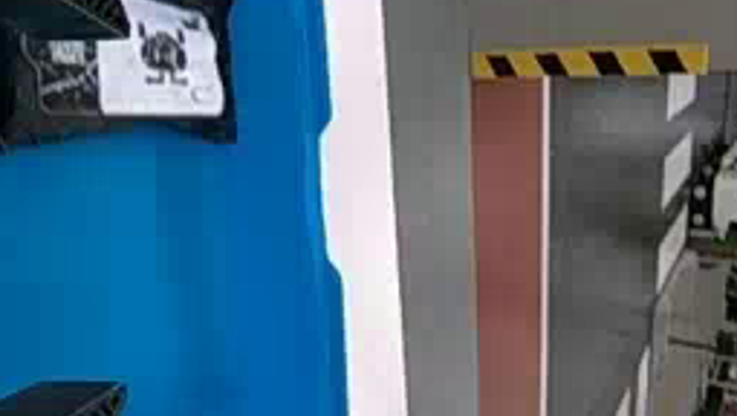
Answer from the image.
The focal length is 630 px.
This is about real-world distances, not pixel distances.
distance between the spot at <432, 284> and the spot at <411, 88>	0.72m
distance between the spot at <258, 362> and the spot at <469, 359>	2.35m
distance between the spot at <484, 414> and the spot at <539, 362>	0.72m
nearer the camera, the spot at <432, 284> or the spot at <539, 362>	the spot at <432, 284>
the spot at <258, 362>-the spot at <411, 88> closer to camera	the spot at <258, 362>
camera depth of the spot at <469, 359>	2.62m
